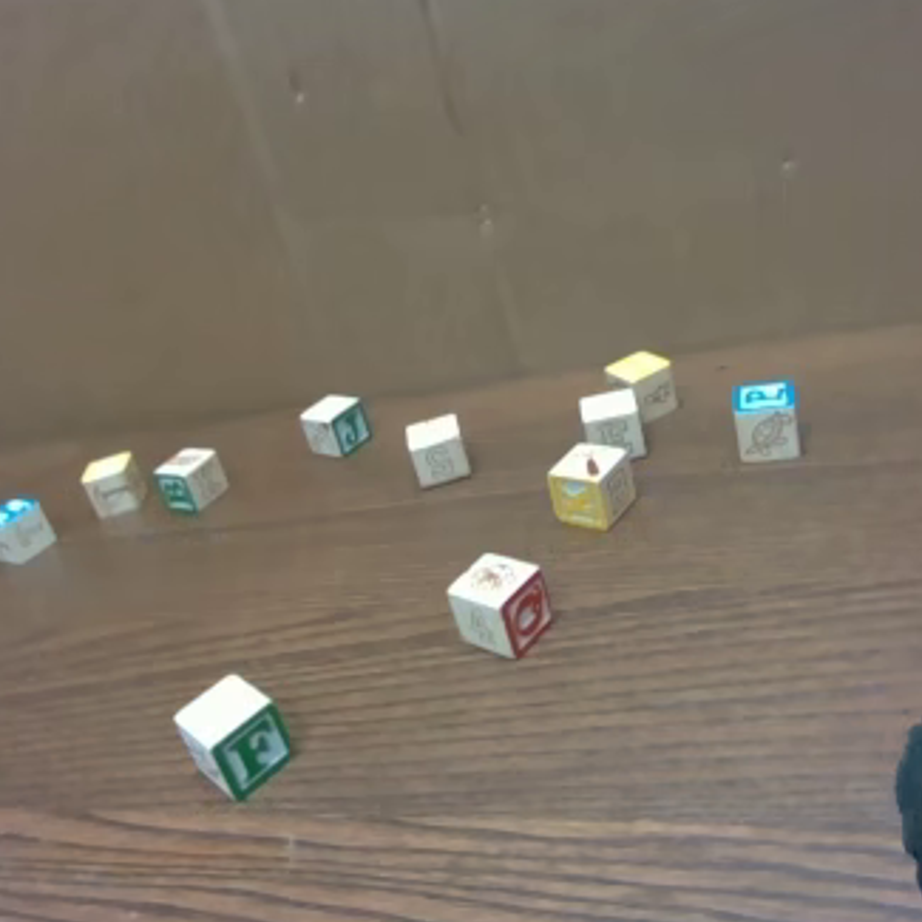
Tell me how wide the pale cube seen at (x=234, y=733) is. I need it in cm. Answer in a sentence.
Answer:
For the pale cube seen at (x=234, y=733), the width is 3.5 cm.
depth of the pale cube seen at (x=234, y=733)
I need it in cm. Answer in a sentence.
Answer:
The distance between the lens and the pale cube seen at (x=234, y=733) is 34.8 cm.
